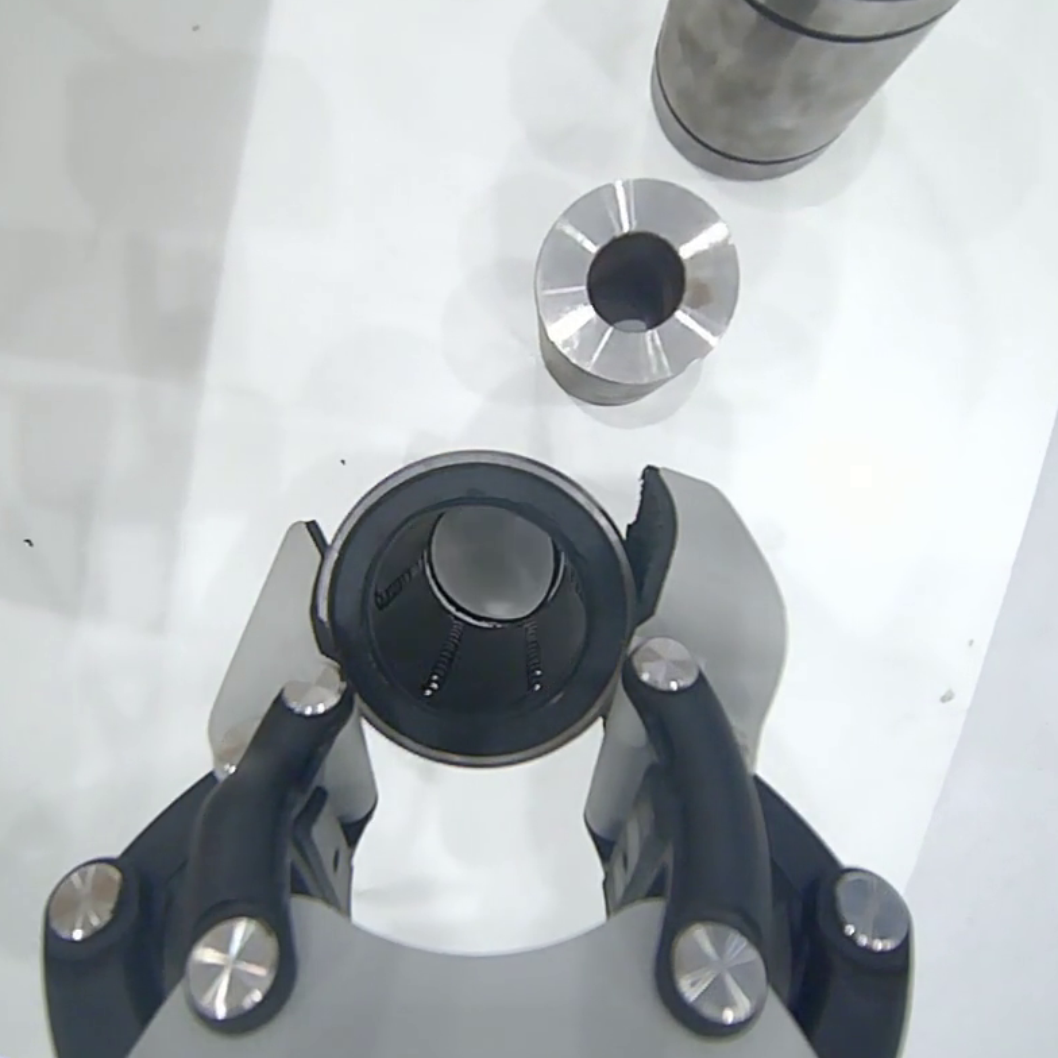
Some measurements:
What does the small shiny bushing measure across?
3.8 centimetres.
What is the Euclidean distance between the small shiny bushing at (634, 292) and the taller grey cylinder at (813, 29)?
5.2 centimetres.
